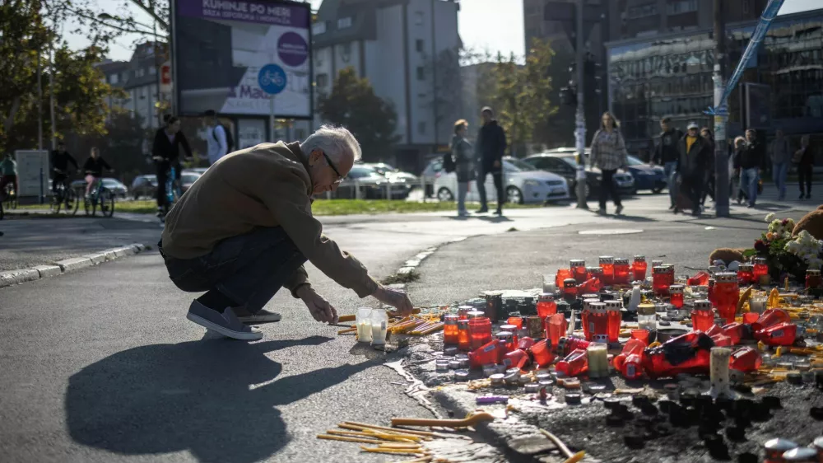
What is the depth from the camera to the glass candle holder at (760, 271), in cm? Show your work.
Opposite edges: (759, 257), (762, 285)
True span across the view ≈ 21.4 cm
Span in the image = √((762 - 759)² + (285 - 257)²) = 28 px
Focal length ≈ 900 px
Distance = focal length × true span / span in the image = 900 × 21.4 / 28 = 687.9 cm
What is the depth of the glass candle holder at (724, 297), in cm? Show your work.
Opposite edges: (726, 271), (726, 323)
True span across the view ≈ 31.8 cm
Span in the image = 323 - 271 = 52 px
Distance = focal length × true span / span in the image = 900 × 31.8 / 52 = 550.4 cm
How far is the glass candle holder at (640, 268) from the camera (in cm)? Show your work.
Opposite edges: (640, 255), (638, 281)
True span across the view ≈ 20.7 cm
Span in the image = √((640 - 638)² + (281 - 255)²) = 26 px
Distance = focal length × true span / span in the image = 900 × 20.7 / 26 = 716.5 cm
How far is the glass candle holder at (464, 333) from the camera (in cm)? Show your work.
Opposite edges: (463, 319), (464, 350)
True span across the view ≈ 17.1 cm
Span in the image = √((464 - 463)² + (350 - 319)²) = 31 px
Distance = focal length × true span / span in the image = 900 × 17.1 / 31 = 496.5 cm
